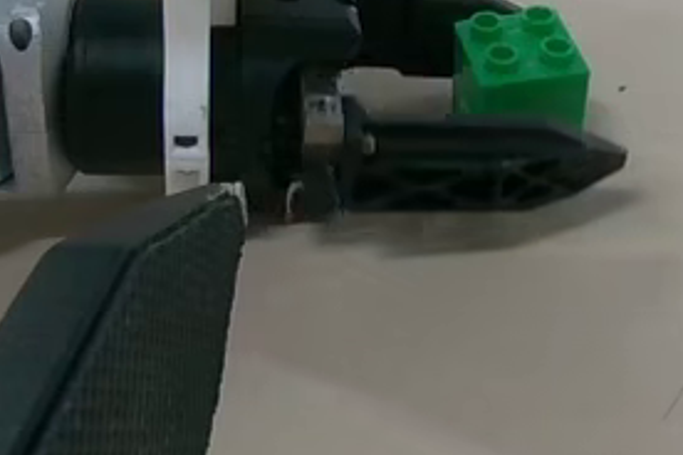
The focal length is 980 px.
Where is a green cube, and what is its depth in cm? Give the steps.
Pixel: (520, 65)
Edge pixels: (458, 57), (586, 69)
Size in pixels = √((586 − 458)² + (69 − 57)²) = 129 px
Physical size ≈ 3.5 cm
Distance = focal length × physical size ÷ size in pixels = 980 × 3.5 ÷ 129 = 26.6 cm
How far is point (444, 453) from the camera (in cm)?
20.9
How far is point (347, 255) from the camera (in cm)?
25.0
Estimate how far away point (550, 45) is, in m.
0.27
